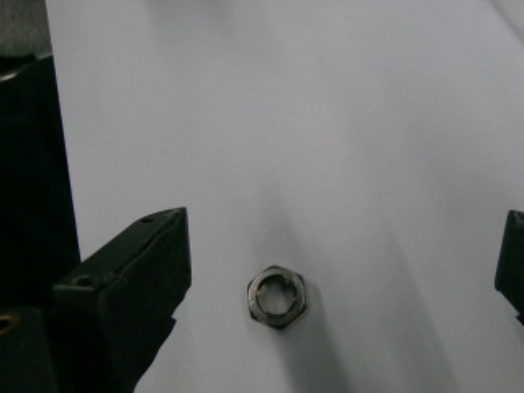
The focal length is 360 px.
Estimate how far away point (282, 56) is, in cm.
17.7
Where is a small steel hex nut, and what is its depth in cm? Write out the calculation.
Position in the image: (277, 321)
Edges: (256, 319), (300, 275)
Apparent size = √((300 - 256)² + (319 - 275)²) = 62 px
Real size ≈ 2.1 cm
Distance from the camera = focal length · real size / apparent size = 360 · 2.1 / 62 = 12.2 cm
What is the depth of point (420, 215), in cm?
14.3
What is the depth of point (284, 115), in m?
0.164
